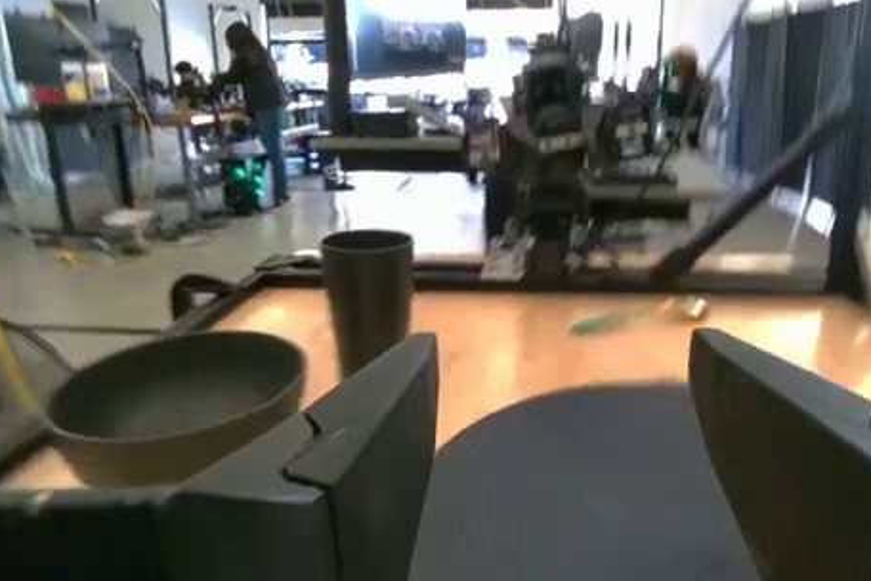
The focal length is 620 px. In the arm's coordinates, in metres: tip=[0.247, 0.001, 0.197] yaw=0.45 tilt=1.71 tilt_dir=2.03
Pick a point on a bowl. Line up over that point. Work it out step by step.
Bowl: pixel (174, 408)
Going straight down, the gripper lands: below the image
Error right in the image ≈ -0.241 m
Error up in the image ≈ 0.299 m
Image right, in the arm's axes = (cos(yaw), sin(yaw)) = (cos(0.45), sin(0.45)) = (0.900, 0.435)
Image up, in the arm's axes = (-sin(yaw), cos(yaw)) = (-0.435, 0.900)
Move = error right * image right + error up * image up = -0.241 * (0.900, 0.435) + 0.299 * (-0.435, 0.900) = (-0.347, 0.164) m
New position = tip + move = (0.247, 0.001) + (-0.347, 0.164) = (-0.100, 0.165) m
Length of the move = sqrt((-0.347)^2 + 0.164^2) = 0.384 m
Lined up before moving (within 0.02 m)? 0.384 >= 0.02, so no
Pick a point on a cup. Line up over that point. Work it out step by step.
Cup: pixel (369, 293)
Going straight down, the gripper lands: below the image
Error right in the image ≈ -0.114 m
Error up in the image ≈ 0.366 m
Image right, in the arm's axes = (cos(yaw), sin(yaw)) = (cos(0.45), sin(0.45)) = (0.900, 0.435)
Image up, in the arm's axes = (-sin(yaw), cos(yaw)) = (-0.435, 0.900)
Move = error right * image right + error up * image up = -0.114 * (0.900, 0.435) + 0.366 * (-0.435, 0.900) = (-0.262, 0.280) m
New position = tip + move = (0.247, 0.001) + (-0.262, 0.280) = (-0.015, 0.281) m
Length of the move = sqrt((-0.262)^2 + 0.280^2) = 0.383 m
Lined up before moving (within 0.02 m)? 0.383 >= 0.02, so no
